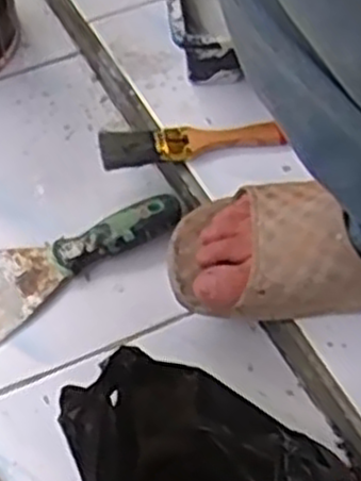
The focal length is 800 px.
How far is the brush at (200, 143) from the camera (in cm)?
64.5
